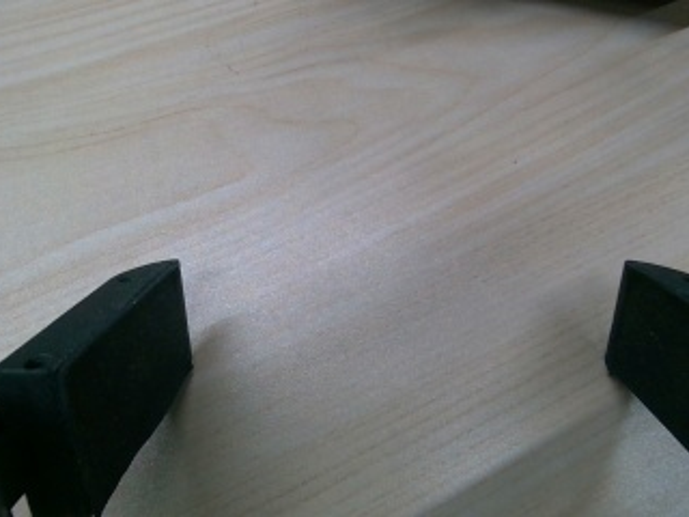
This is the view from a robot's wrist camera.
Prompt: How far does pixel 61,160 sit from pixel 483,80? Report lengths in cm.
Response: 11.2 cm

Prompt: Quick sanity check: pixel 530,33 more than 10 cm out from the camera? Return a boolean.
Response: true

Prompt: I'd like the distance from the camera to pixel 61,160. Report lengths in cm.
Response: 11.5 cm

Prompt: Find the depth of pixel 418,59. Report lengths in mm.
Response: 132 mm

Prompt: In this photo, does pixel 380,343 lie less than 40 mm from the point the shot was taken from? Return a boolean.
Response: false

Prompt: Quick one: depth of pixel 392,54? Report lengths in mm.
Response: 132 mm

